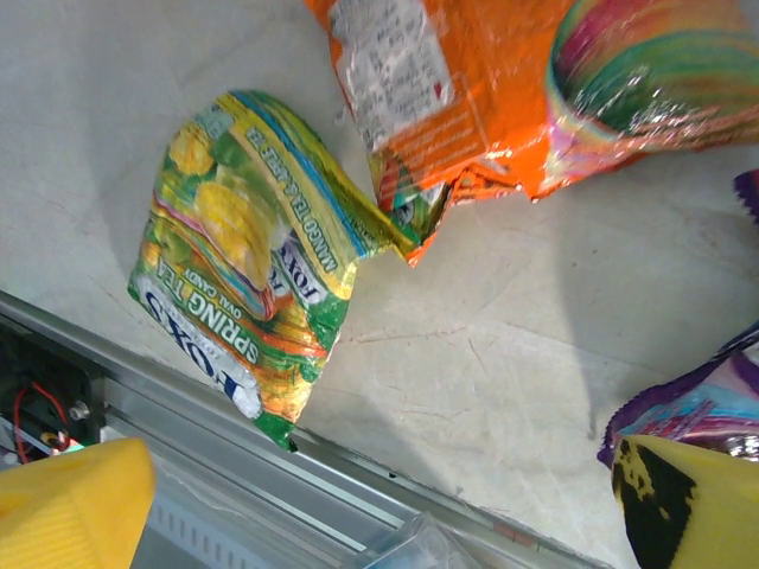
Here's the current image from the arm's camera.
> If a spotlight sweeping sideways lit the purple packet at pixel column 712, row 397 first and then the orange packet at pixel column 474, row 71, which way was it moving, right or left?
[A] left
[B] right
[A] left
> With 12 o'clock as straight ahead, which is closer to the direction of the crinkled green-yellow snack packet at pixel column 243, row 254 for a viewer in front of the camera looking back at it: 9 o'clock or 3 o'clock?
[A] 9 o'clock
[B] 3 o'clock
[B] 3 o'clock
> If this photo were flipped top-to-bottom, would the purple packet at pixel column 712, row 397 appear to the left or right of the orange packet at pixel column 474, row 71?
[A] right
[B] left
[A] right
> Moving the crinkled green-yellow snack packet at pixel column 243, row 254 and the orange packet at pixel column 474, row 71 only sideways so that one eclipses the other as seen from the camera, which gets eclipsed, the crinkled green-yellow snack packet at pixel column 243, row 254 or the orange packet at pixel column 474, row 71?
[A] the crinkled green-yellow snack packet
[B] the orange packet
[A] the crinkled green-yellow snack packet
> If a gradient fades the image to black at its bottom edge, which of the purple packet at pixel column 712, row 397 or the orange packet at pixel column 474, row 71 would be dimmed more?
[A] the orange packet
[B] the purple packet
[B] the purple packet
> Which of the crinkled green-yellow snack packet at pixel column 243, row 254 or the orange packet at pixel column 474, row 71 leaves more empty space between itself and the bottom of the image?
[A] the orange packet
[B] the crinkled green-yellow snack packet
[A] the orange packet
